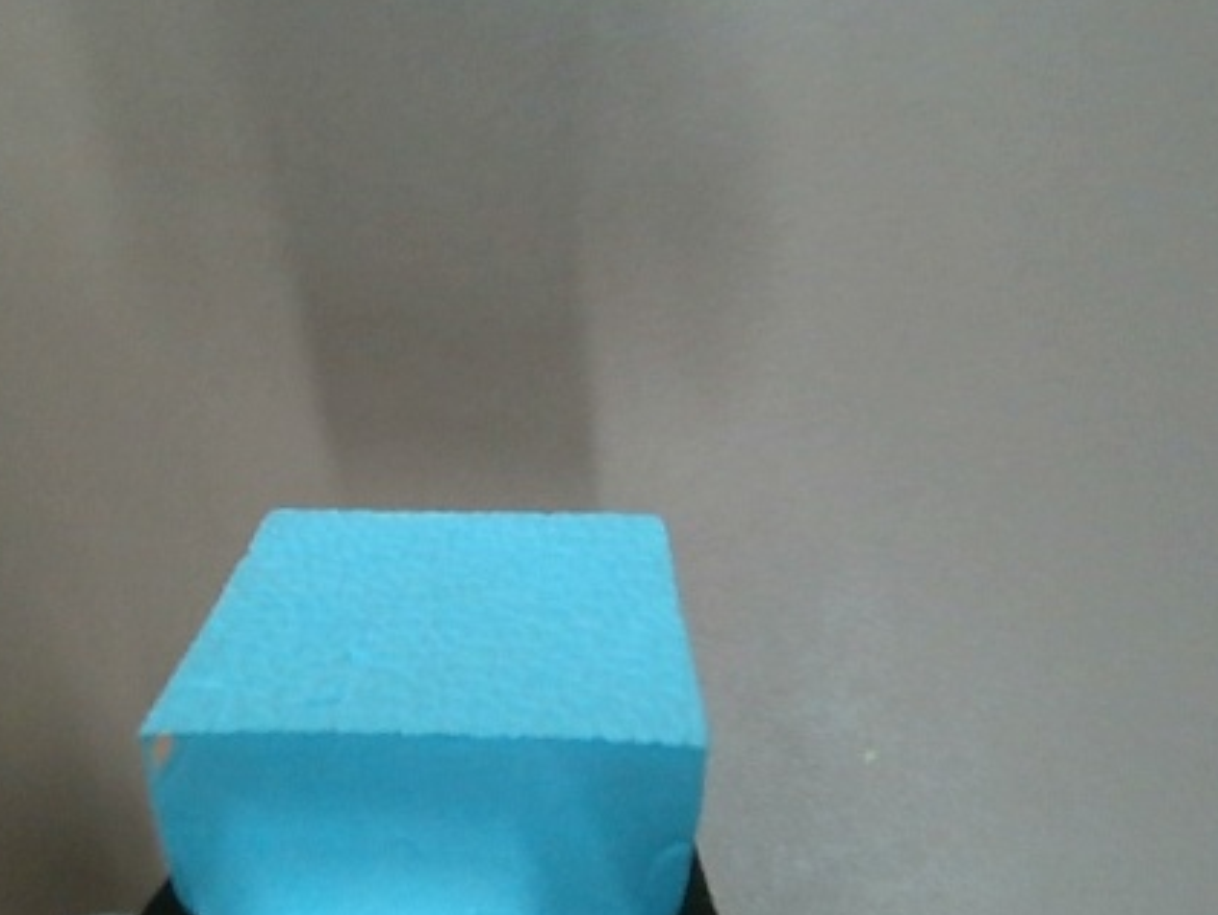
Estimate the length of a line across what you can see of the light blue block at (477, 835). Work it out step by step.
Real size ≈ 5.7 cm
Edge pixels: (163, 835), (694, 835)
Size in pixels = 694 − 163 = 531 px
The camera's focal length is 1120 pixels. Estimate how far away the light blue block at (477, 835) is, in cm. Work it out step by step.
Depth = focal length × real size ÷ size in pixels = 1120 × 5.7 ÷ 531 = 12.0 cm
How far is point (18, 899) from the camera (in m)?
0.311
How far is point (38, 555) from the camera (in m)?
0.287
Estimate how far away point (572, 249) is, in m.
0.254
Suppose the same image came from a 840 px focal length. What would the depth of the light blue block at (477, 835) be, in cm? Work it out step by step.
Depth = focal length × real size ÷ size in pixels = 840 × 5.7 ÷ 531 = 9.0 cm
